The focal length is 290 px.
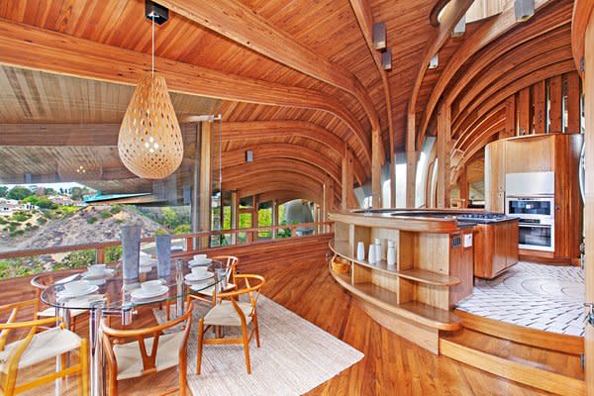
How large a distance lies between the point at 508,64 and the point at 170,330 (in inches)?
290

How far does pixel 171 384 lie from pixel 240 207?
875cm

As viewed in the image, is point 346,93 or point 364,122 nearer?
point 346,93

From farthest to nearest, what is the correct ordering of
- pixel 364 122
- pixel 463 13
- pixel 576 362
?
pixel 364 122 → pixel 463 13 → pixel 576 362

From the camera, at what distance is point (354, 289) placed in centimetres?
365

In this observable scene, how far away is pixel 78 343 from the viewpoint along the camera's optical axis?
209 centimetres

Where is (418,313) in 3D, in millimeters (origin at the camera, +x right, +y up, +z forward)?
(1212, -1152, 2887)

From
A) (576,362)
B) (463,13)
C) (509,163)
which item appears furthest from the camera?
(509,163)

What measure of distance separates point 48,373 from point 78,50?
9.52 feet

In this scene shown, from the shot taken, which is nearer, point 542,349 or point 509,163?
point 542,349

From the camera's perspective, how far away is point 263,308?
389 cm

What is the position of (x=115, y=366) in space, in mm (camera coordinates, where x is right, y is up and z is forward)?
(-1084, -1008, 1725)

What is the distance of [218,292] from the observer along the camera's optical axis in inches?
118

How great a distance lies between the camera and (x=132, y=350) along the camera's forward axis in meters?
2.09

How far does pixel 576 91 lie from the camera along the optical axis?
5332mm

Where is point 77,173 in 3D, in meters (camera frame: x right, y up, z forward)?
(-2.51, 0.28, 3.30)

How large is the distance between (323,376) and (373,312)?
4.45 feet

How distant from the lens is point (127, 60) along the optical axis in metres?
3.00

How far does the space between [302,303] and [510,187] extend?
14.3 feet

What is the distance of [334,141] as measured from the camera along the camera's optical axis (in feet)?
27.6

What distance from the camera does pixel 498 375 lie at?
7.84 ft

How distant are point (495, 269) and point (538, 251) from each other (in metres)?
2.08

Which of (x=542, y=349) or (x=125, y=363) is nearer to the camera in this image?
(x=125, y=363)
